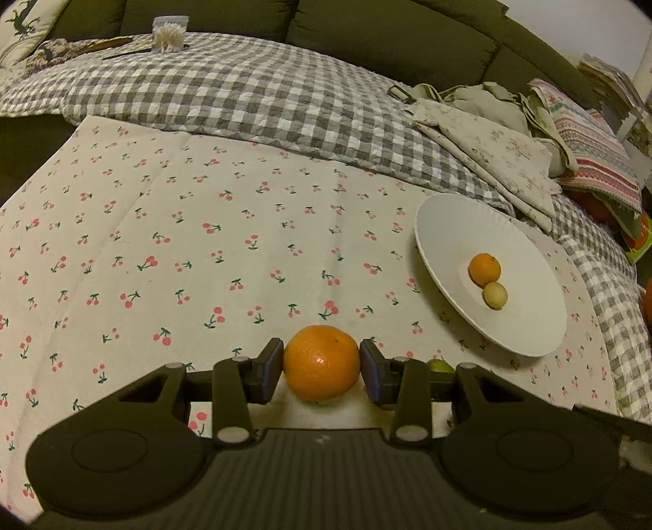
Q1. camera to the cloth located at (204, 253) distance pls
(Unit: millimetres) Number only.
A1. 239

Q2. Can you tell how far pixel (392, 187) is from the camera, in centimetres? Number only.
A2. 36.8

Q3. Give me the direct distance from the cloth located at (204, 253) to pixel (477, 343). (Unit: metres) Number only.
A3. 0.256

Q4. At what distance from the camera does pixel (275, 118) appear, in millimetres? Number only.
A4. 349

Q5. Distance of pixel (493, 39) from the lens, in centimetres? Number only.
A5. 59.1

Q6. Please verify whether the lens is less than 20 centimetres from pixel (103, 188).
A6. No

